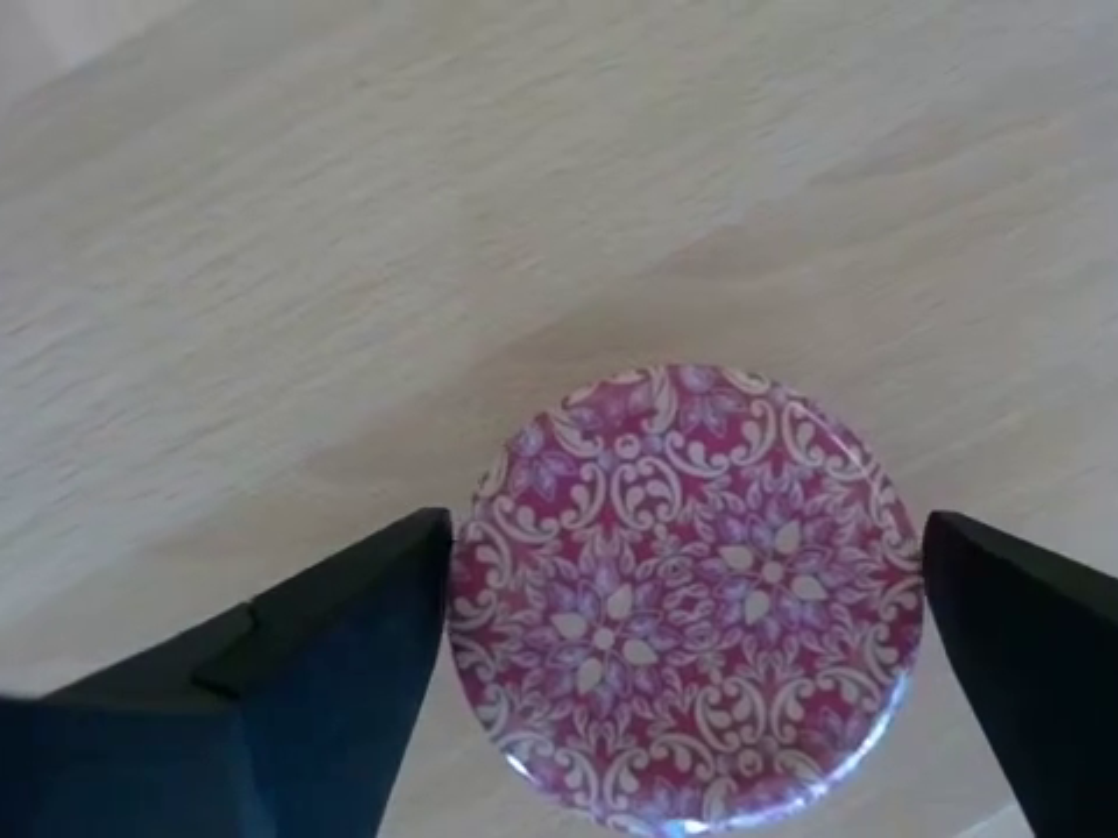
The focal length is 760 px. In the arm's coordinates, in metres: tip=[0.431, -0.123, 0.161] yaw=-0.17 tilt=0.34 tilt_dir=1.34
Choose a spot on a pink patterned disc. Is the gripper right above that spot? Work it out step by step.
Pink patterned disc: at (681, 592)
Going straight down, the gripper lands at: (699, 544)
Error right in the picture ≈ -0.004 m
Error up in the picture ≈ -0.003 m
Picture right, in the arm's axes = (cos(yaw), sin(yaw)) = (cos(-0.17), sin(-0.17)) = (0.986, -0.169)
Picture up, in the arm's axes = (-sin(yaw), cos(yaw)) = (0.169, 0.986)
Move = error right × picture right + error up × picture up = -0.004 × (0.986, -0.169) + (-0.003) × (0.169, 0.986) = (-0.004, -0.002) m
Target = tip + move = (0.431, -0.123) + (-0.004, -0.002) = (0.427, -0.125) m
Length of the move = √((-0.004)² + (-0.002)²) = 0.004 m
Lined up (within 0.02 m)? 0.004 < 0.02, so yes
